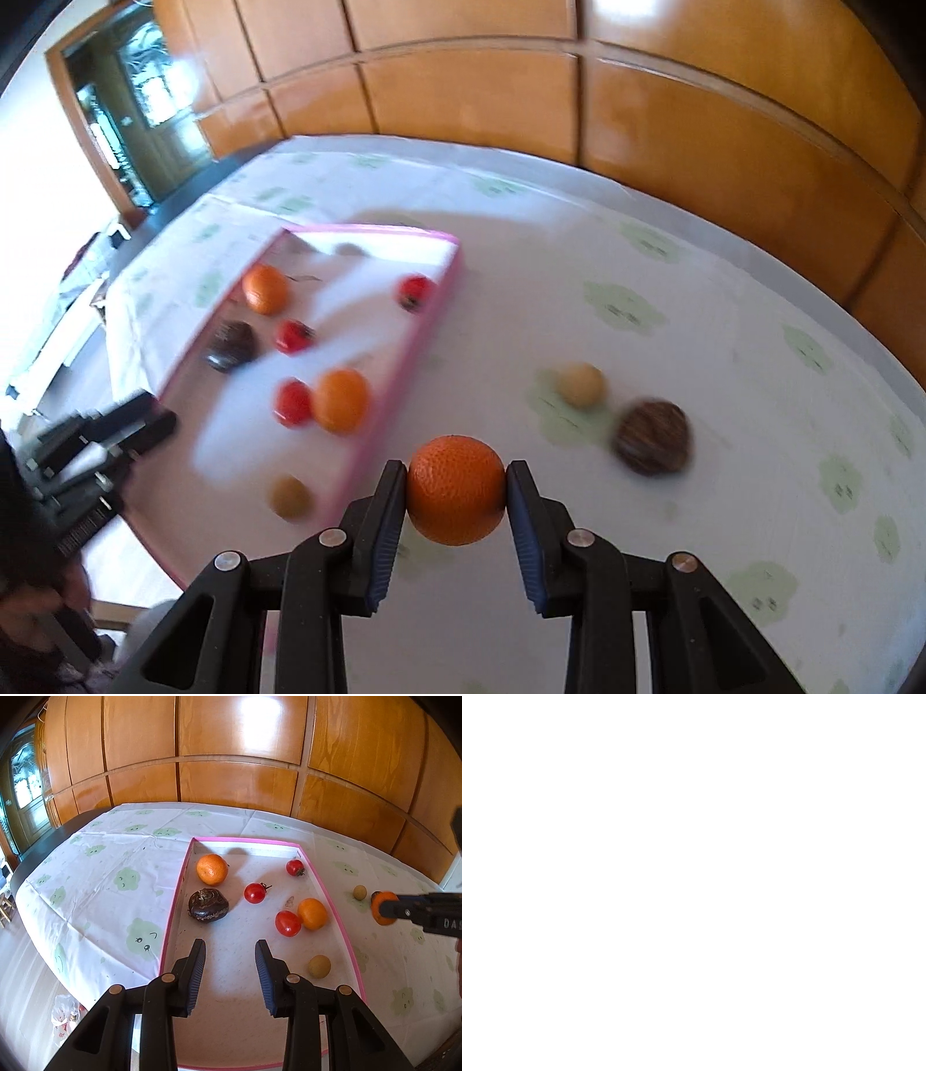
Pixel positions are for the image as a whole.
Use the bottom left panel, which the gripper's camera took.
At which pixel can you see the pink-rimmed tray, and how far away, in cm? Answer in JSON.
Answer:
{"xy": [329, 904], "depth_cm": 20.1}

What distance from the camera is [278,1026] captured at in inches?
4.62

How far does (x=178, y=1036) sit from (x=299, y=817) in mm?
569

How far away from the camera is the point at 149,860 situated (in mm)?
289

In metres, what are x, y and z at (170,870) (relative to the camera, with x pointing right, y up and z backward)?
(-0.095, 0.021, -0.270)

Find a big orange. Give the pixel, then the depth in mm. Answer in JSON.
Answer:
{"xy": [212, 869], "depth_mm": 220}

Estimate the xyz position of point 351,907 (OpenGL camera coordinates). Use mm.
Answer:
(196, -36, -239)

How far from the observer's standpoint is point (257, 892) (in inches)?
8.32

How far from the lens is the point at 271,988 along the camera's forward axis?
0.069 metres

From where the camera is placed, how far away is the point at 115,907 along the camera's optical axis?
20.9 centimetres

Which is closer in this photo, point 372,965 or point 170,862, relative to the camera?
point 372,965

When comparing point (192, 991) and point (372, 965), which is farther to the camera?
point (372, 965)

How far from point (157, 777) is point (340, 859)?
2.024 ft

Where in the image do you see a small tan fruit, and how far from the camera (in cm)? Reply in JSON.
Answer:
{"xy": [359, 892], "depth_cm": 24.6}

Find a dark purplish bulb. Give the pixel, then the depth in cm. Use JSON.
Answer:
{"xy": [208, 905], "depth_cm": 18.5}

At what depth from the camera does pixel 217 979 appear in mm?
150

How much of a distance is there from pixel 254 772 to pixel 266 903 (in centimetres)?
40.6

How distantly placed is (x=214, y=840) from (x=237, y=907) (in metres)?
0.128

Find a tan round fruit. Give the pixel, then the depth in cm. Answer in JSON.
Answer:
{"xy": [319, 966], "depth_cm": 14.6}

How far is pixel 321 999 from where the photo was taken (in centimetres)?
6.1

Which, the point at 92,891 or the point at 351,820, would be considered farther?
the point at 351,820

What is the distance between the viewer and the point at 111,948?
163mm
